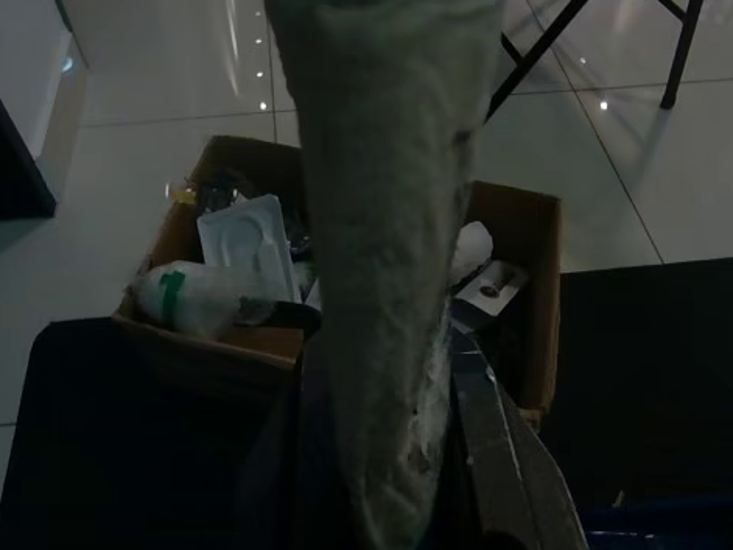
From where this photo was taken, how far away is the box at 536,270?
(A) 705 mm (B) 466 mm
(A)
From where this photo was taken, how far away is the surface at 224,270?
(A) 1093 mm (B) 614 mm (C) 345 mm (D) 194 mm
(B)
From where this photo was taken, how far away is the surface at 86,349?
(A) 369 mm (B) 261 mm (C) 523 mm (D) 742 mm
(D)
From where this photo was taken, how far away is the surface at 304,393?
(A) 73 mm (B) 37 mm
(A)
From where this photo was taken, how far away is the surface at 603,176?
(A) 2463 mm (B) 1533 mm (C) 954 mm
(C)
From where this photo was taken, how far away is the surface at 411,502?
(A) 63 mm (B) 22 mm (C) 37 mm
(A)
